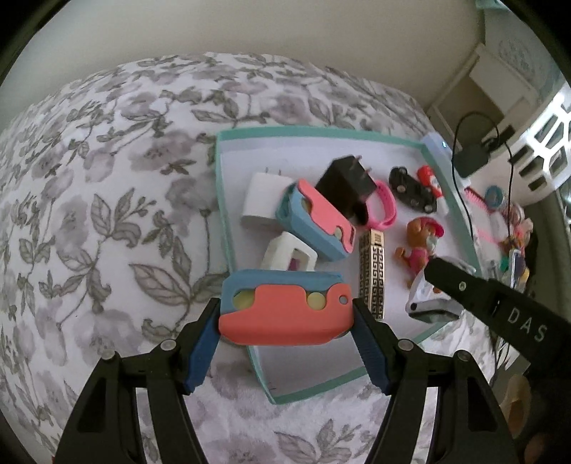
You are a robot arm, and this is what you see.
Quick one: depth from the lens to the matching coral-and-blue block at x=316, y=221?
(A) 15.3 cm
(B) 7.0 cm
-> A
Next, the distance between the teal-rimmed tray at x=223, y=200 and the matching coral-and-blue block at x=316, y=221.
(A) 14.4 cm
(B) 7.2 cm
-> B
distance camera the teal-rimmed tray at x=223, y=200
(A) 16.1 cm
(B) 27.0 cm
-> A
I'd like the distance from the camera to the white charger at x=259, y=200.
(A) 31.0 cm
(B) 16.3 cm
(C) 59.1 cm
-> B
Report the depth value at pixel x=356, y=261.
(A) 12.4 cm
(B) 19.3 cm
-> B
